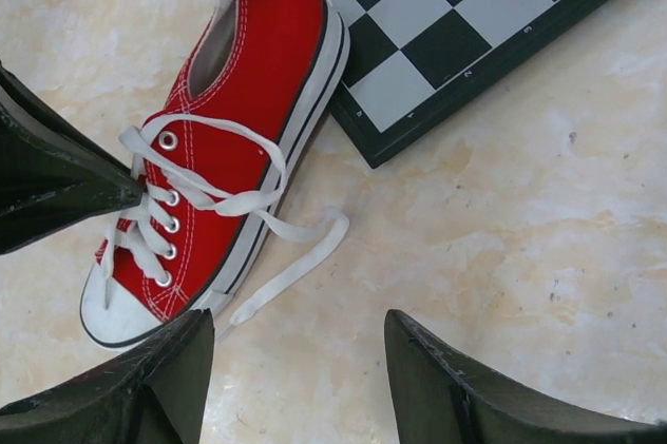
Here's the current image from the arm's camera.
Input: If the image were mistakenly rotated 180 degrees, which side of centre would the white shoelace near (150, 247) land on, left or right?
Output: right
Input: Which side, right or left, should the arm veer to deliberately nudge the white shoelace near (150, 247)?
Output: left
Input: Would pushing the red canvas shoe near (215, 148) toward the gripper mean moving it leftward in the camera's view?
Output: no
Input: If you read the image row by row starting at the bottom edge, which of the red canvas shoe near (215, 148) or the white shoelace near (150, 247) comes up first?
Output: the white shoelace
